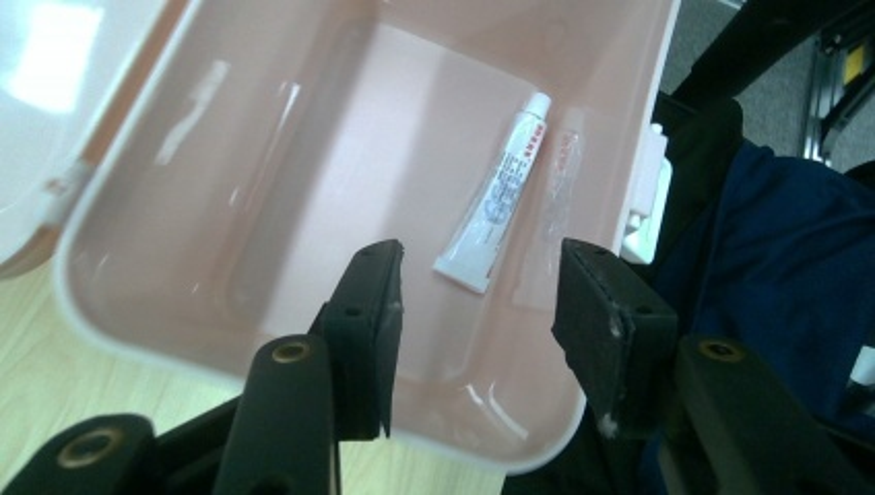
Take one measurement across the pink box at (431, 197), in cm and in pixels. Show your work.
Actual span ≈ 16.0 cm
Endpoints: (127, 125), (615, 241)
Span in the image = √((615 - 127)² + (241 - 125)²) = 502 px
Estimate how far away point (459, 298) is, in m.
0.268
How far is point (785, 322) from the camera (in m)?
0.312
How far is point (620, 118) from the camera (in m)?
0.183
